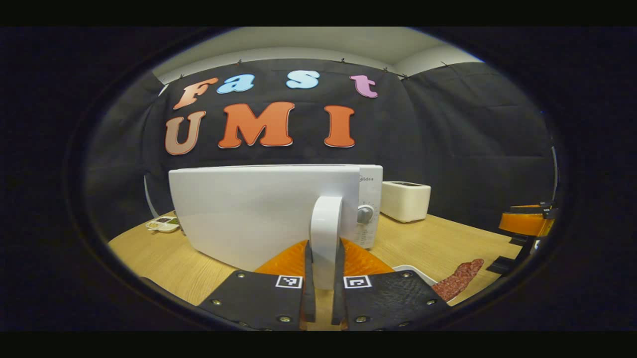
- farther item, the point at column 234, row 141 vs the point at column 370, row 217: the point at column 234, row 141
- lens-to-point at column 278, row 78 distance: 28.0 inches
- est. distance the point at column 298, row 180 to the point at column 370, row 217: 7.4 inches
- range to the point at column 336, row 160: 31.5 inches
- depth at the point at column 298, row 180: 5.7 inches
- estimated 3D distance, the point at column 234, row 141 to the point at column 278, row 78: 19.3 inches
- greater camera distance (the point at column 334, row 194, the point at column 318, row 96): the point at column 318, row 96
